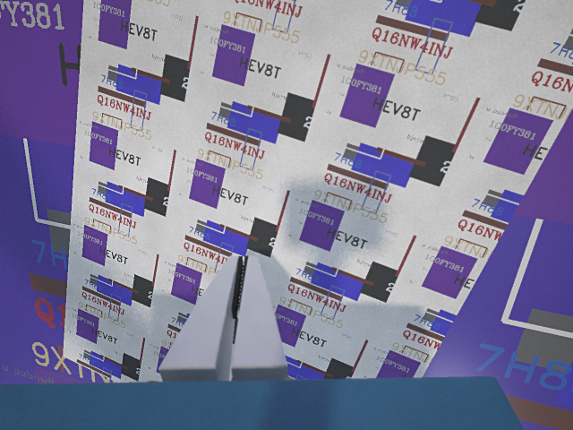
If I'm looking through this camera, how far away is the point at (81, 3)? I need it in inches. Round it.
7 inches
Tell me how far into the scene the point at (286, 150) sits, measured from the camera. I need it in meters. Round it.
0.16 meters
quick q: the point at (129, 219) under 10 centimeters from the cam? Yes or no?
No
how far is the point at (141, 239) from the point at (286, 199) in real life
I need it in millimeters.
88 millimeters
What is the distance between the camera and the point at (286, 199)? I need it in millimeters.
168 millimeters
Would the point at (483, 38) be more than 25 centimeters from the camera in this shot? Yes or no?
No
